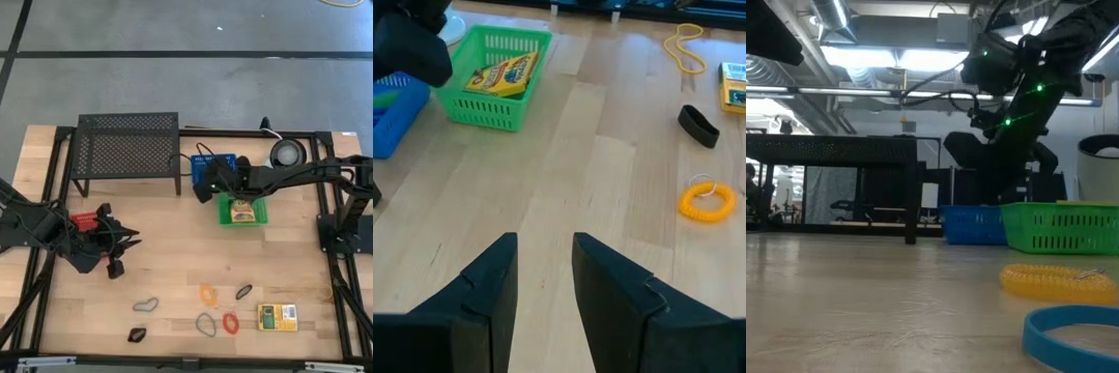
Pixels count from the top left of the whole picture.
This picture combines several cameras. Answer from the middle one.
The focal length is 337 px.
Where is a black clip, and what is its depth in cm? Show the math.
Position in the image: (698, 125)
Endpoints: (680, 110), (715, 143)
Size in the image = sqrt((715 - 680)^2 + (143 - 110)^2) = 48 px
Actual size: about 5.6 cm
Depth = focal length * actual size / size in the image = 337 * 5.6 / 48 = 39.3 cm
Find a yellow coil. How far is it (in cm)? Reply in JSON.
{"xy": [709, 200], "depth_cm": 33.5}
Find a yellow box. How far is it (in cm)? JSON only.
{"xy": [501, 76], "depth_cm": 42.2}
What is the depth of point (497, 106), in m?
0.373
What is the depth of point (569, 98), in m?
0.447
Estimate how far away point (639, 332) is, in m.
0.061
